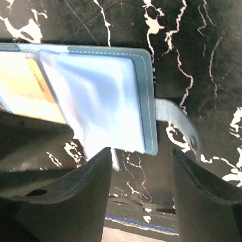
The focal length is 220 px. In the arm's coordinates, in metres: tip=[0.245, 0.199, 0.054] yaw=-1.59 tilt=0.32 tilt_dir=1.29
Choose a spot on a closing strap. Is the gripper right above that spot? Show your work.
Closing strap: at (176, 118)
Going straight down, the gripper lands at: (153, 117)
Offset right in the picture ~ 0.018 m
Offset up in the picture ~ 0.000 m
Picture right, in the arm's axes = (cos(yaw), sin(yaw)) = (cos(-1.59), sin(-1.59)) = (-0.019, -1.000)
Picture up, in the arm's axes = (-sin(yaw), cos(yaw)) = (1.000, -0.019)
Move = offset right * picture right + offset up * picture up = 0.018 * (-0.019, -1.000) + 0.000 * (1.000, -0.019) = (0.000, -0.018) m
Goal = tip + move = (0.245, 0.199) + (0.000, -0.018) = (0.245, 0.181) m
Length of the move = sqrt(0.000**2 + (-0.018)**2) = 0.018 m
Lined up (within 0.02 m)? 0.018 < 0.02, so yes
